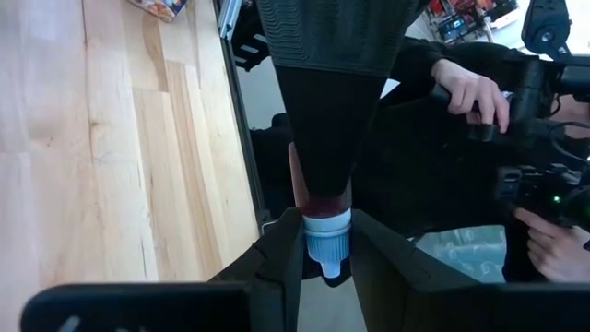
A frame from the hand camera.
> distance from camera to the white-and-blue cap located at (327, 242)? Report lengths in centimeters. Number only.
9.6
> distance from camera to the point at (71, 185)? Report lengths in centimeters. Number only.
26.6
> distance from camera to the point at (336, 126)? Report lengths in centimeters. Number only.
7.8
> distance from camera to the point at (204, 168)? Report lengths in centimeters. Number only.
37.3
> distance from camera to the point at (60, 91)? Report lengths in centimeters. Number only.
28.0
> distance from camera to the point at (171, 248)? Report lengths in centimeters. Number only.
31.7
